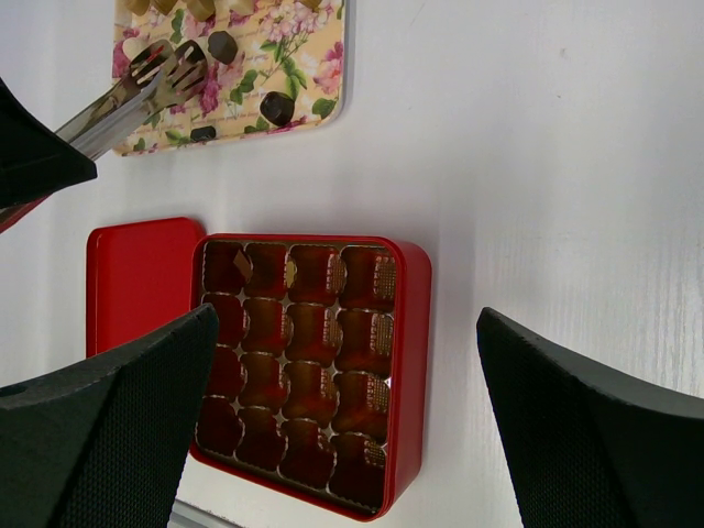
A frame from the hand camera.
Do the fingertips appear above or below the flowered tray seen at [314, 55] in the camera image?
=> below
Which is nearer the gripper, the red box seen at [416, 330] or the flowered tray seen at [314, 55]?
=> red box
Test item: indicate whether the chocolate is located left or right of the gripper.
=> left
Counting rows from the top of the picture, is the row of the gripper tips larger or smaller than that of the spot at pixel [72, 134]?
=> larger
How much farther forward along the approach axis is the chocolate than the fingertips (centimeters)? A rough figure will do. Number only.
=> 25
